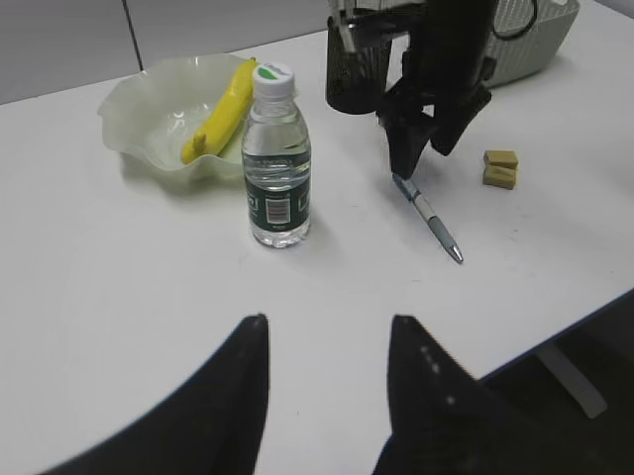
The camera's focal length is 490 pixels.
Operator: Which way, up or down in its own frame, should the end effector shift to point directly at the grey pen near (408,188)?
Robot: down
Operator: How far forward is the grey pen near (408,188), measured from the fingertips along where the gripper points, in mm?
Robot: 385 millimetres
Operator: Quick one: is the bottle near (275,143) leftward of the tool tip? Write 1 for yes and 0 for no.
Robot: 1
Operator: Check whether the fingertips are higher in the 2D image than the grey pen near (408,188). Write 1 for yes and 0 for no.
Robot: 0
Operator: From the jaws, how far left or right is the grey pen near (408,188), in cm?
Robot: right 9.1 centimetres
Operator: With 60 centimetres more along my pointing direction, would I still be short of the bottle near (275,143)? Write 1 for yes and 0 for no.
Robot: 0
